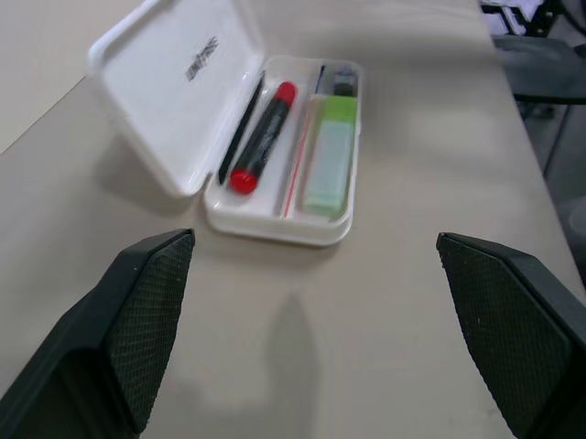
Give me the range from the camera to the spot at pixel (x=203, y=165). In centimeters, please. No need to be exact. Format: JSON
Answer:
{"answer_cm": 22}
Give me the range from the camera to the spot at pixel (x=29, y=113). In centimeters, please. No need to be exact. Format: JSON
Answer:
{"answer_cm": 31}
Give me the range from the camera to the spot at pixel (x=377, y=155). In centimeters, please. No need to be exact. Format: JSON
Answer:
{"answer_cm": 27}
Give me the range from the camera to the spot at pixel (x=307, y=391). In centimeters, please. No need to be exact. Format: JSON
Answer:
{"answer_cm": 16}
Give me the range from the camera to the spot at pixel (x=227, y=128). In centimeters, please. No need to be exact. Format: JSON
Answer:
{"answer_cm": 25}
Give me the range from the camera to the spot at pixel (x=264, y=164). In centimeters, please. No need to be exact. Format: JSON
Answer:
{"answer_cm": 23}
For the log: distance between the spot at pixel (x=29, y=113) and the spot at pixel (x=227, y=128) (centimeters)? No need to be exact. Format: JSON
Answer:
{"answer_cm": 19}
